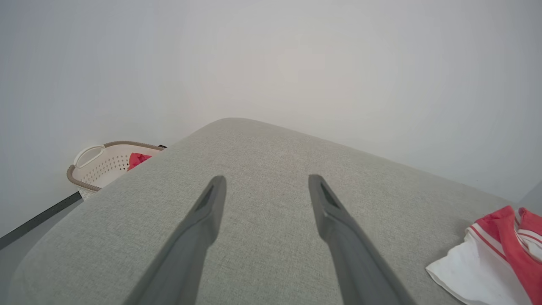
Along the viewing direction, how far away is pixel (496, 60)? A rough figure will do. Use a full sentence.
The range from the camera to pixel (496, 60) is 497 millimeters.

Find out if pixel (186, 284) is farther than 40 millimeters from the camera
Return a boolean.
true

Please report the distance between the lens and pixel (414, 55). A rough figure will do. Use a full sentence.
Measured from the camera, pixel (414, 55) is 544 millimeters away.

